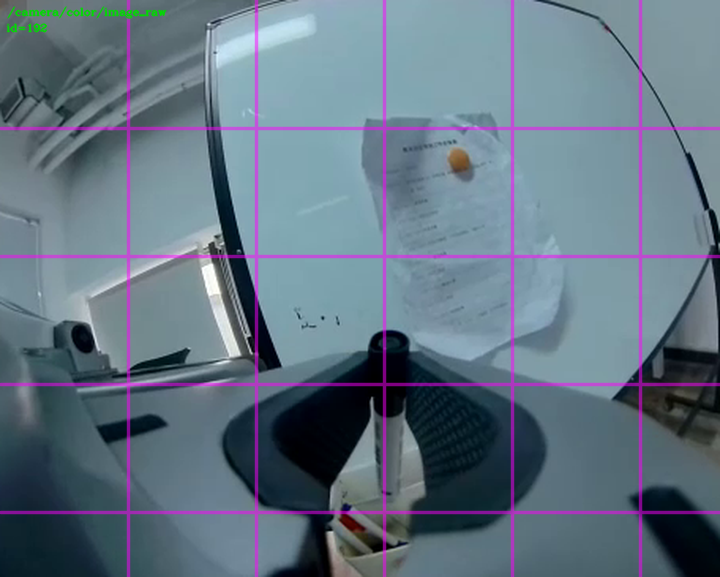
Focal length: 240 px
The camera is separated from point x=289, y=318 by 26.0cm.
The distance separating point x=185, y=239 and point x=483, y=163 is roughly 167.5cm.
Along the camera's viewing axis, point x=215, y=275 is 149.2cm out.
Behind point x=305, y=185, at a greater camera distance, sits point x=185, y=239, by 108.2cm.
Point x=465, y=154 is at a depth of 24.7cm.
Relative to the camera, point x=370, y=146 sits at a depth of 22.6cm.
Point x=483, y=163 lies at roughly 25.1cm from the camera.
